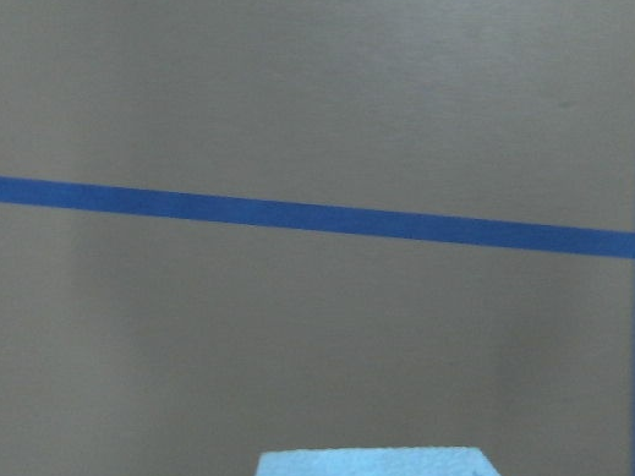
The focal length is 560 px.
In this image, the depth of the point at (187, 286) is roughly 8.5 inches.
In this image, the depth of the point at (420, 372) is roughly 8.4 inches.
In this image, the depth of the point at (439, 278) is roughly 8.4 inches.
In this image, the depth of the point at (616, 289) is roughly 8.3 inches.
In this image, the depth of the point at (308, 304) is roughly 8.5 inches.
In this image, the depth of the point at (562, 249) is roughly 8.4 inches.
